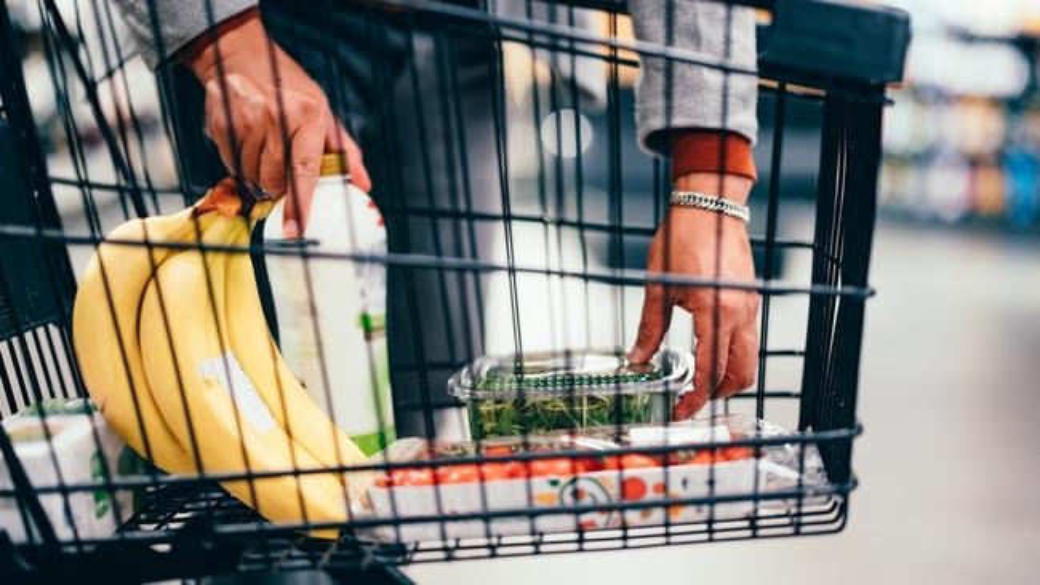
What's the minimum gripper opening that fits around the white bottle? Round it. 3 inches.
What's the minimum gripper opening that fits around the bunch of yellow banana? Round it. 5 inches.
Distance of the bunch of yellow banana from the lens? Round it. 31 inches.
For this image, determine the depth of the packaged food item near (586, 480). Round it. 29 inches.
